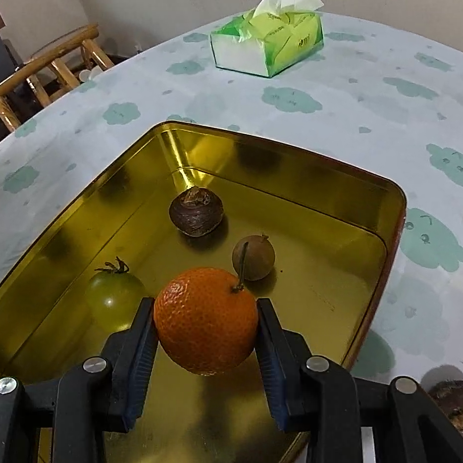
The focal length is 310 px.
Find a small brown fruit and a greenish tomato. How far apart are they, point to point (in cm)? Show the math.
Small brown fruit: at (261, 255), depth: about 16.2 cm
Greenish tomato: at (115, 293), depth: about 15.6 cm
Gap across the image: about 8.1 cm
Depth gap = 16.2 - 15.6 = 0.6 cm
Distance = sqrt(gap across the image^2 + depth gap^2) = sqrt(8.1^2 + 0.6^2) = 8.1 cm
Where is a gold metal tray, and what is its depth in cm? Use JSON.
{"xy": [206, 450], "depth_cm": 12.2}
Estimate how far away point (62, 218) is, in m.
0.177
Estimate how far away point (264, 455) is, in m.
0.115
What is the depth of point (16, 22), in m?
1.702
